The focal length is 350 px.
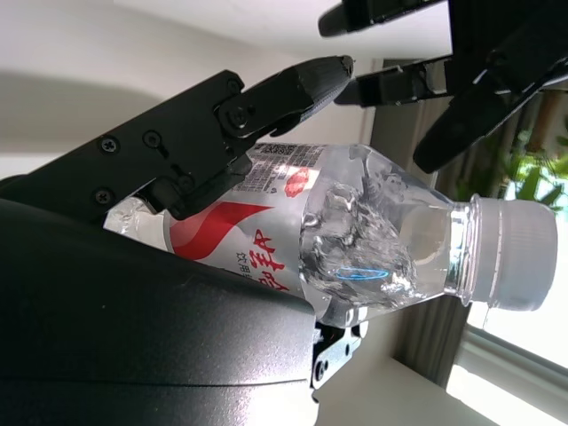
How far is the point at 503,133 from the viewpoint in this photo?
169.9 centimetres

